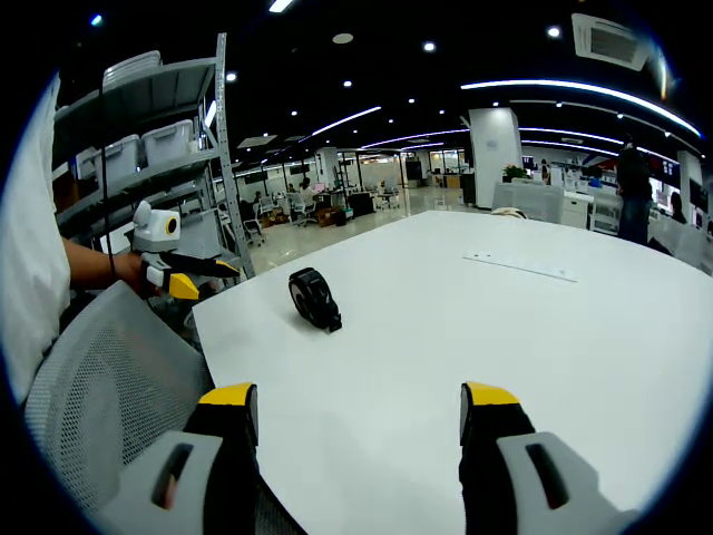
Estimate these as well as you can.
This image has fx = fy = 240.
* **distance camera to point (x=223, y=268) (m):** 0.344
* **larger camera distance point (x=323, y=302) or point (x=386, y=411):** point (x=323, y=302)
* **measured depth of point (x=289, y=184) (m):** 5.245
